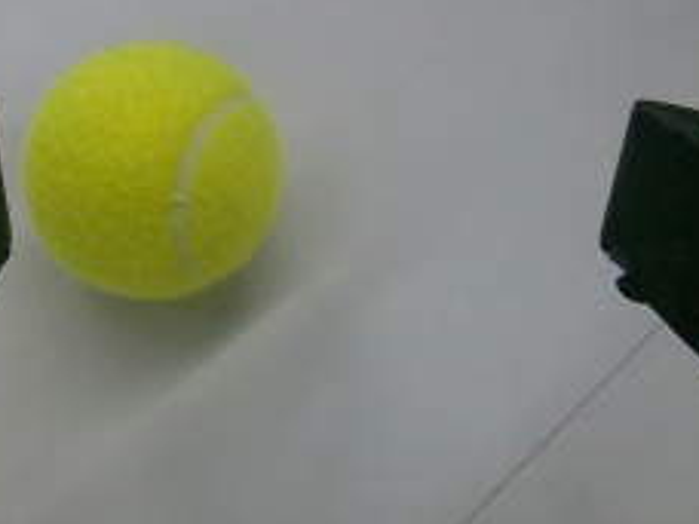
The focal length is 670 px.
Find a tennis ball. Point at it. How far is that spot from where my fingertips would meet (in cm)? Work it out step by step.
Where the fingertips would meet: at (292, 158), depth: about 10.8 cm
Tennis ball: at (151, 154), depth: about 14.4 cm
Forward = object depth - fingertip depth = 14.4 - 10.8 = 3.6 cm
Right of the fingertips: about -2.9 cm
Down from the fingertips: about -0.2 cm
Distance = sqrt(forward^2 + right^2 + down^2) = sqrt(3.6^2 + (-2.9)^2 + (-0.2)^2) = 4.6 cm
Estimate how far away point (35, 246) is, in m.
0.195
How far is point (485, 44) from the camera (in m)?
0.248
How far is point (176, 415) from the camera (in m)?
0.173
